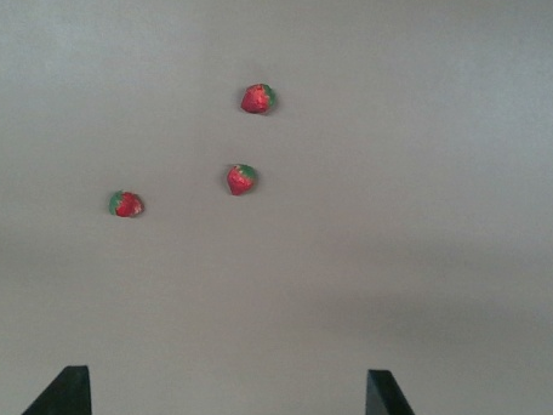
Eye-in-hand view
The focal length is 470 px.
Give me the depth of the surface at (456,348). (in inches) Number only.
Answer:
24.0
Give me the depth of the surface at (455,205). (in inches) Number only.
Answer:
22.6
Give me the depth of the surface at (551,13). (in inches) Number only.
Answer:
21.1
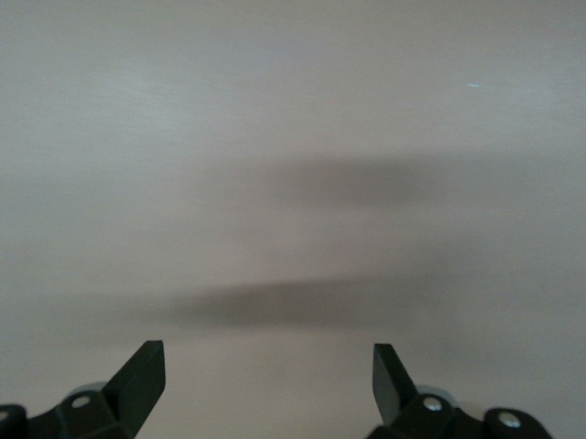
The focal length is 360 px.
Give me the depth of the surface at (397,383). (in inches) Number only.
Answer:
4.6
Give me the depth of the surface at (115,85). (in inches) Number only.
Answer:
7.9
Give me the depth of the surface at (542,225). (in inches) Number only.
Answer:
9.0
